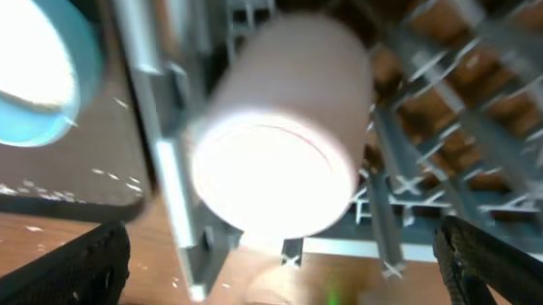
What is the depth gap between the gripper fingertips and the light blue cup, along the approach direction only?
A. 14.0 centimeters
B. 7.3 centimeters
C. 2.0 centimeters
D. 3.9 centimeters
A
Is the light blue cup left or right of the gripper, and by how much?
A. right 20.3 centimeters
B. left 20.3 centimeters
B
